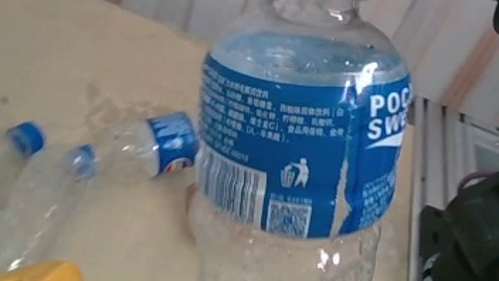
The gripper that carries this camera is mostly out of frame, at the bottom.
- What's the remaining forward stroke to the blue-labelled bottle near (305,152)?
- 58 millimetres
